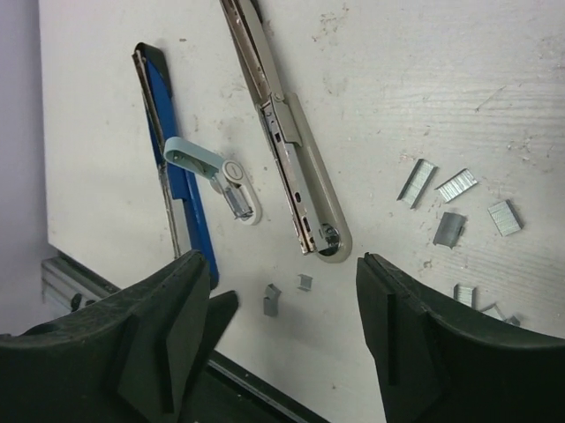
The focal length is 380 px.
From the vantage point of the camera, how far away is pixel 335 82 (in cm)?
31.3

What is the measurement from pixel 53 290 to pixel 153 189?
1.323 ft

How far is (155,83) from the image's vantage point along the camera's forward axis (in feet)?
1.417

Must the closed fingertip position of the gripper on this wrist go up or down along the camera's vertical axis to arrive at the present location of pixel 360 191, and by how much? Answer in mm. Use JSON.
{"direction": "up", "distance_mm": 34}

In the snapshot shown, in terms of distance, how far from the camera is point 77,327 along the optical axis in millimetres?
74

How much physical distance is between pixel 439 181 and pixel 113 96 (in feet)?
1.486

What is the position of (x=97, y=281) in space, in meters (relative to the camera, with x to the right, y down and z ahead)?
(-0.309, 0.117, 0.643)

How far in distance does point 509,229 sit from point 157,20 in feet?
1.414

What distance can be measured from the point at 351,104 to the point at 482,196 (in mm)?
121

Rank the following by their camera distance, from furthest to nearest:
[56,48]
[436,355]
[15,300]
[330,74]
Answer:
1. [15,300]
2. [56,48]
3. [330,74]
4. [436,355]

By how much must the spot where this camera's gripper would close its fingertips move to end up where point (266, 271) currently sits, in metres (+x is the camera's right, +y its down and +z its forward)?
(-0.016, 0.043, 0.236)

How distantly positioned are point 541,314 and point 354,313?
0.138 m

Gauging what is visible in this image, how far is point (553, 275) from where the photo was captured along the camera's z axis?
0.232 meters

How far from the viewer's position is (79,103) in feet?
1.954

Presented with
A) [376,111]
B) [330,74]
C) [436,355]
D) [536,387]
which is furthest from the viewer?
[330,74]

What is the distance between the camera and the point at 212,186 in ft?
1.253

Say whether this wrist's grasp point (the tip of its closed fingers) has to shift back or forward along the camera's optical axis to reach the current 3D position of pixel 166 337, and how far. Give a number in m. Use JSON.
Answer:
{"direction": "back", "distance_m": 0.051}

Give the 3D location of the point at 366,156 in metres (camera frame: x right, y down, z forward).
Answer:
(0.067, -0.044, 0.303)

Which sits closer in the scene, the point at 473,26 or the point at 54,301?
the point at 473,26

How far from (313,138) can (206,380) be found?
12.85 inches

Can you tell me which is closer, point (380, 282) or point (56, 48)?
point (380, 282)

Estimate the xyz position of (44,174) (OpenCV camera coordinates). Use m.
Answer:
(-0.448, -0.071, 0.723)

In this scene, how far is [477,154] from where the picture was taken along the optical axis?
0.252 meters

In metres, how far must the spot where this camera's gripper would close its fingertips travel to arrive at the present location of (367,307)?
0.038

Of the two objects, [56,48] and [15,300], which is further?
[15,300]

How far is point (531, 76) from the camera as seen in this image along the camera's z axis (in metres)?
0.228

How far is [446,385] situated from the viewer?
0.220 feet
